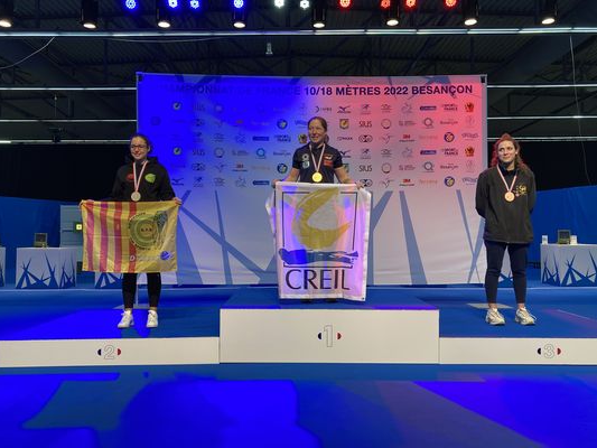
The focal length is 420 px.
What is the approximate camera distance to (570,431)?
6.85 ft

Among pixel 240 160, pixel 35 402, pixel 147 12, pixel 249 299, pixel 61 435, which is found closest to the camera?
pixel 61 435

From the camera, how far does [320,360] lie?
313cm

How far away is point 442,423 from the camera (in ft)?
7.13

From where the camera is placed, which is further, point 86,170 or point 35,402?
point 86,170

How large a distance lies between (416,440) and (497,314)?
5.97ft

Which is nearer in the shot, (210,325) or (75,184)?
(210,325)

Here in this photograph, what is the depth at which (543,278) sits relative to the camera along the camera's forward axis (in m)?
7.97

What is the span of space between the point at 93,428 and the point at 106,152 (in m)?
13.6

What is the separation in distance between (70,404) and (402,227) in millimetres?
4547

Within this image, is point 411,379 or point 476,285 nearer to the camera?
point 411,379

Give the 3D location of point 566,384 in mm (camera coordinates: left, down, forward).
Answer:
(-1727, 1037, 2737)

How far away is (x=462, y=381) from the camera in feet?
9.15

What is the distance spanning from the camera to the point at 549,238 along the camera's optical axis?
11.1m

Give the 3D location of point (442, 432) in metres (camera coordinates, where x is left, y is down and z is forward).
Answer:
(-0.71, 1.02, 2.08)

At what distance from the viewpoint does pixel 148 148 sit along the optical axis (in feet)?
11.0

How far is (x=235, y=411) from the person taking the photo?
7.55 feet

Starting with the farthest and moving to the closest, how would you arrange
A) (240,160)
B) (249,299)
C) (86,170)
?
(86,170), (240,160), (249,299)

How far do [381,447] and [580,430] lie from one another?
1.03 metres

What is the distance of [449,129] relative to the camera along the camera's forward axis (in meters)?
5.90

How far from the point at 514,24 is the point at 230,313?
8.65 m

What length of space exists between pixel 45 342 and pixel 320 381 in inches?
79.0

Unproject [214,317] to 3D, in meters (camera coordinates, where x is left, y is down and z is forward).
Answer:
(0.78, 0.87, 3.90)
